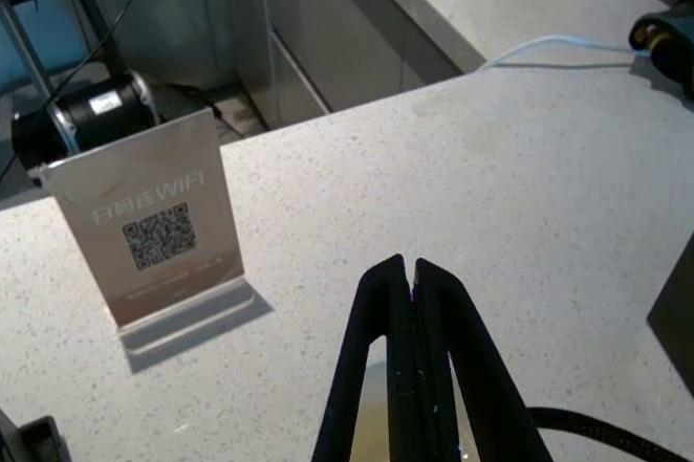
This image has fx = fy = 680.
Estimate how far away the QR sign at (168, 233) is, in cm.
44.0
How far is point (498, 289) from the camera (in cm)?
52.9
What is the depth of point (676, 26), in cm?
63.4
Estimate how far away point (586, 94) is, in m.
0.67
